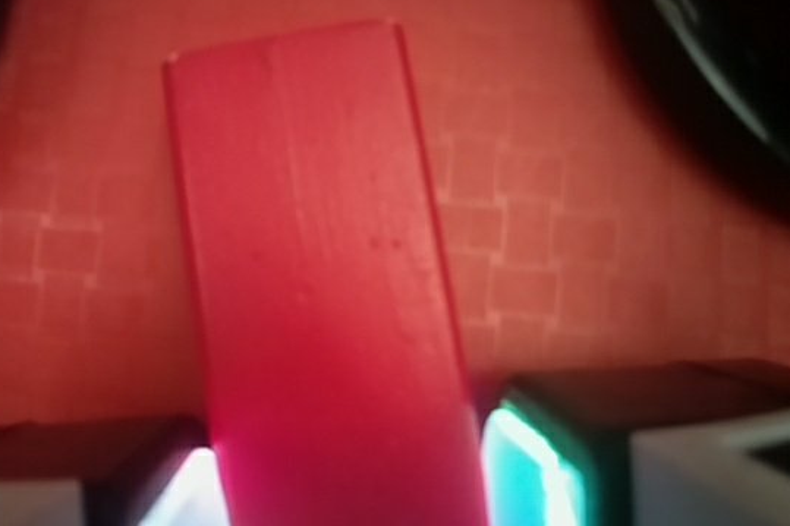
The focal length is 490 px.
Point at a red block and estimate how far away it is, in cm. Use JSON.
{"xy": [343, 422], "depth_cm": 5.2}
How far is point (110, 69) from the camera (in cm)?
6.9
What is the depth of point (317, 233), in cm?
5.3
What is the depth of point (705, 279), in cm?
6.9
